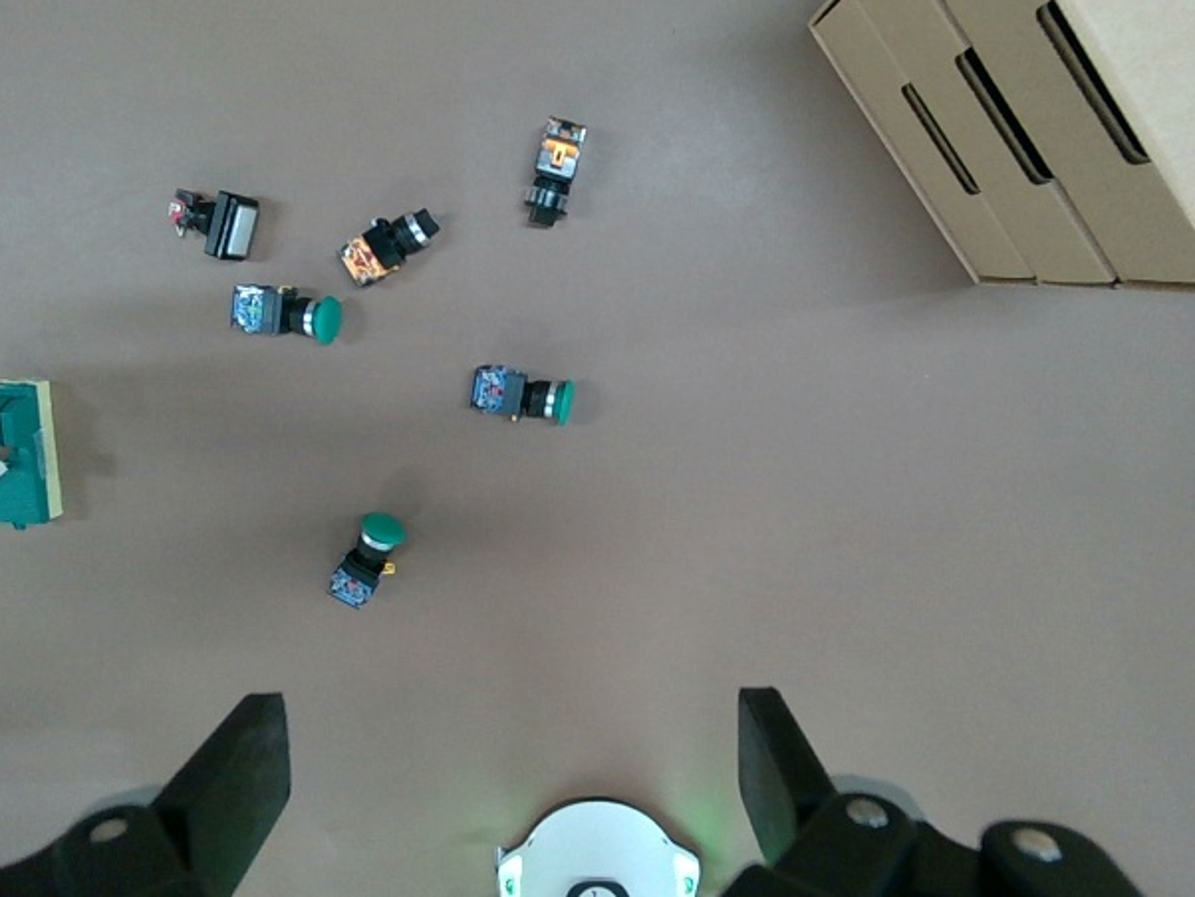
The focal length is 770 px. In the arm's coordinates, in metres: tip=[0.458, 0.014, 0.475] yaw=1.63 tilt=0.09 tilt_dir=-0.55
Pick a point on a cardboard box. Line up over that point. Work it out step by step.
Cardboard box: pixel (1057, 177)
Where the gripper would land: (576, 385)
Offset right in the image ≈ 0.276 m
Offset up in the image ≈ 0.141 m
Image right, in the arm's axes = (cos(yaw), sin(yaw)) = (cos(1.63), sin(1.63)) = (-0.059, 0.998)
Image up, in the arm's axes = (-sin(yaw), cos(yaw)) = (-0.998, -0.059)
Move = offset right × image right + offset up × image up = 0.276 × (-0.059, 0.998) + 0.141 × (-0.998, -0.059) = (-0.157, 0.267) m
New position = tip + move = (0.458, 0.014) + (-0.157, 0.267) = (0.301, 0.281) m
Length of the move = √((-0.157)² + 0.267²) = 0.310 m
Already lined up (within 0.02 m)? 0.310 ≥ 0.02, so no
